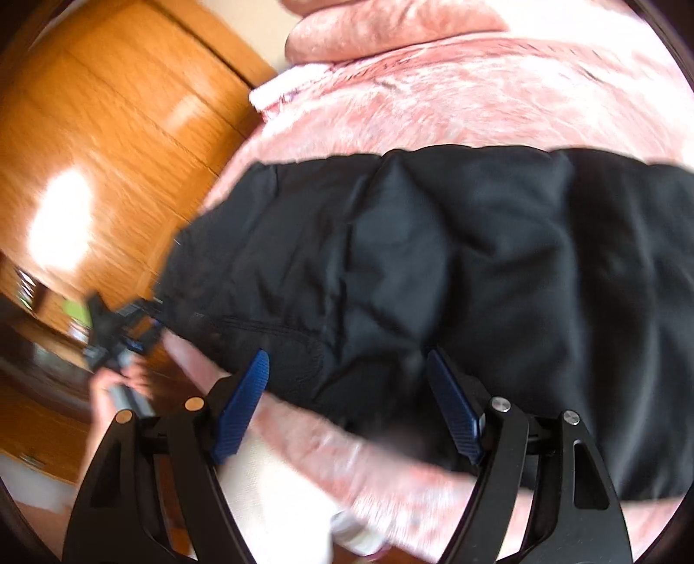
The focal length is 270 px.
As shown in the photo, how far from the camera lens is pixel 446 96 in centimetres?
24.9

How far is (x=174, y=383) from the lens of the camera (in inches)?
58.69

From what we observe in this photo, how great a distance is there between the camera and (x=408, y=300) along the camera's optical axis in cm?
14.2

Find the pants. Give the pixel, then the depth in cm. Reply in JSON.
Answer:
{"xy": [433, 277], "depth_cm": 14.2}

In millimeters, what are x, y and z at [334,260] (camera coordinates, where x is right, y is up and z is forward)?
(-9, 16, 172)

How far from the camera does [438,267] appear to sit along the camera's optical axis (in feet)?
0.471

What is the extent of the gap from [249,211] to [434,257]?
220 mm

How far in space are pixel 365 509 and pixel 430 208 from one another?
0.194 metres

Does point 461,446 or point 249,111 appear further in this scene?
point 249,111

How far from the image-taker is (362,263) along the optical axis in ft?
0.528

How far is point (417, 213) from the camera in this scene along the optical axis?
158 millimetres

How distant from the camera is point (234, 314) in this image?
217 millimetres

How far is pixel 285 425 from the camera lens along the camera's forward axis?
18.2 centimetres

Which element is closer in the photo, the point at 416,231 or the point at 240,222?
the point at 416,231

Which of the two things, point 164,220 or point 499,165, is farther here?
point 164,220

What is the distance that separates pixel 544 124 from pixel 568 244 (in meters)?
0.142

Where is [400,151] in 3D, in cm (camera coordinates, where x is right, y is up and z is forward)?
(3.8, 10.1, 18.0)

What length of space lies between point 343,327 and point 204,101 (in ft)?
6.728
